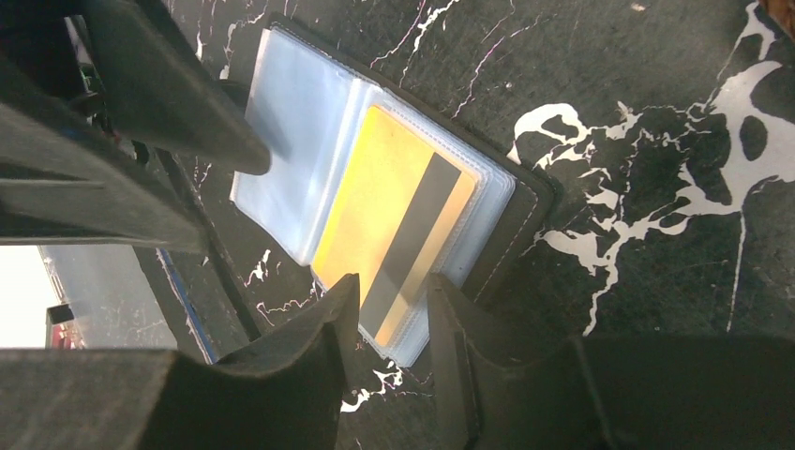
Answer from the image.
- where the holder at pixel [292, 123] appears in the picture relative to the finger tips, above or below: above
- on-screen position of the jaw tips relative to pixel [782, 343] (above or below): above
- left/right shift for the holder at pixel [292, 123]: left 0.046 metres
